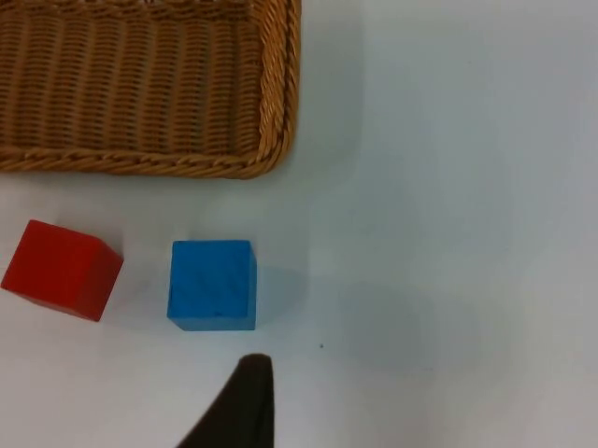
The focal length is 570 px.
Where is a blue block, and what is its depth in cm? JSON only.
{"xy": [212, 273], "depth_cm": 35.0}
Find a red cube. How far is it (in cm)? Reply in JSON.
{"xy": [65, 270], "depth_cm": 35.7}
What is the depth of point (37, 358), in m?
0.39
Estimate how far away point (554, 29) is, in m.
0.47
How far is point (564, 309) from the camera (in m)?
0.39
